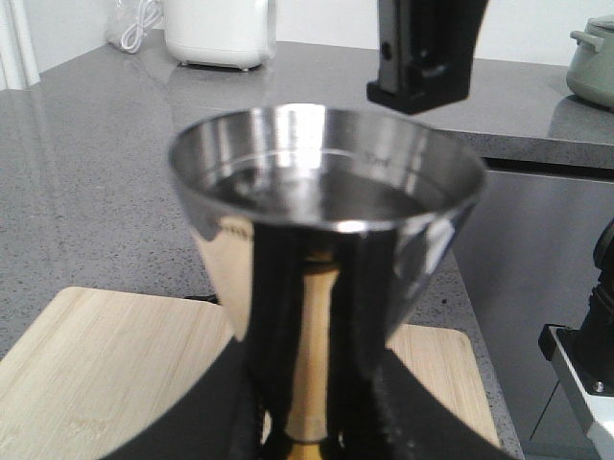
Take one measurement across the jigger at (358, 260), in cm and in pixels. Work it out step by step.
Physical size: about 3.6 cm
Edges: (223, 304), (456, 230)
Size in pixels = sqrt((456 - 223)^2 + (304 - 230)^2) = 244 px
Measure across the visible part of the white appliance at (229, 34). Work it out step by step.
Physical size: about 21.2 cm
Edges: (165, 34), (274, 34)
Size in pixels = 274 - 165 = 109 px
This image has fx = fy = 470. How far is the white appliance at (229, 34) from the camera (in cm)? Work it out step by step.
Depth = focal length * physical size / size in pixels = 470 * 21.2 / 109 = 91.4 cm
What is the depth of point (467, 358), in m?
0.300
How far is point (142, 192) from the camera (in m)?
0.495
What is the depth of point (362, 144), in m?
0.102
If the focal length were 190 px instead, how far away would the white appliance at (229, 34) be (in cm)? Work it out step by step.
Depth = focal length * physical size / size in pixels = 190 * 21.2 / 109 = 37.0 cm
